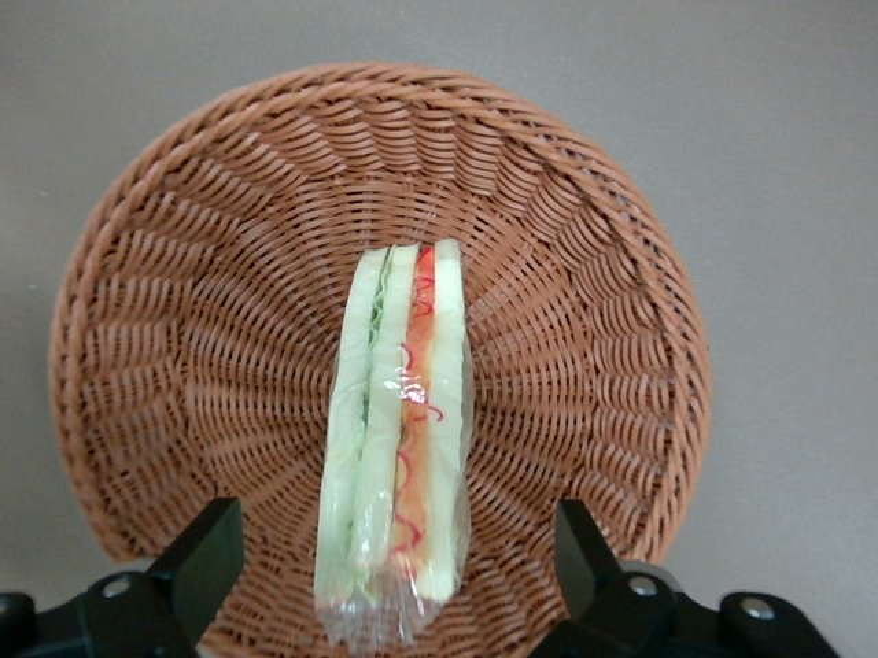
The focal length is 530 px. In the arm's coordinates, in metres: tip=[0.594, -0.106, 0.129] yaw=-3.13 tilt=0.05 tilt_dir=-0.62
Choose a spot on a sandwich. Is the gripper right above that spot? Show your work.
Sandwich: pixel (399, 439)
Where the gripper would land: (409, 479)
Error right in the picture ≈ -0.004 m
Error up in the picture ≈ 0.012 m
Picture right, in the arm's axes = (cos(yaw), sin(yaw)) = (cos(-3.13), sin(-3.13)) = (-1.000, -0.012)
Picture up, in the arm's axes = (-sin(yaw), cos(yaw)) = (0.012, -1.000)
Move = error right * picture right + error up * picture up = -0.004 * (-1.000, -0.012) + 0.012 * (0.012, -1.000) = (0.004, -0.012) m
Goal = tip + move = (0.594, -0.106) + (0.004, -0.012) = (0.598, -0.118) m
Length of the move = sqrt(0.004^2 + (-0.012)^2) = 0.013 m
Lined up (within 0.02 m)? 0.013 < 0.02, so yes
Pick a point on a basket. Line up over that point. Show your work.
Basket: pixel (180, 274)
Where the gripper would land: (409, 479)
Error right in the picture ≈ -0.121 m
Error up in the picture ≈ 0.070 m
Picture right, in the arm's axes = (cos(yaw), sin(yaw)) = (cos(-3.13), sin(-3.13)) = (-1.000, -0.012)
Picture up, in the arm's axes = (-sin(yaw), cos(yaw)) = (0.012, -1.000)
Move = error right * picture right + error up * picture up = -0.121 * (-1.000, -0.012) + 0.070 * (0.012, -1.000) = (0.122, -0.069) m
Goal = tip + move = (0.594, -0.106) + (0.122, -0.069) = (0.716, -0.175) m
Length of the move = sqrt(0.122^2 + (-0.069)^2) = 0.140 m
Lined up before the move (within 0.02 m)? 0.140 >= 0.02, so no
